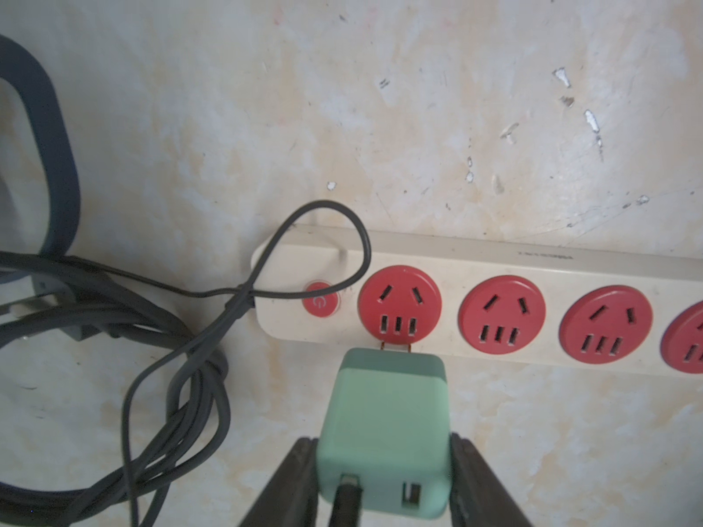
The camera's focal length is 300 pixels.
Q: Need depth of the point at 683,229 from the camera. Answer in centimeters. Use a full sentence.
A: Looking through the camera, the point at 683,229 is about 12.7 cm away.
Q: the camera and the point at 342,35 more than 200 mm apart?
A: No.
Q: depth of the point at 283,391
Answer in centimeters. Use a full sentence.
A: The point at 283,391 sits 19.1 cm from the camera.
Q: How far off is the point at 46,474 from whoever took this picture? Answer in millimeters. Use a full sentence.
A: Measured from the camera, the point at 46,474 is 252 mm away.
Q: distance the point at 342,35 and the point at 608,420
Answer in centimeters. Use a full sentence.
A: The Euclidean distance from the point at 342,35 to the point at 608,420 measures 24.6 cm.
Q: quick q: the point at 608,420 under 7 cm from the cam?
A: No.
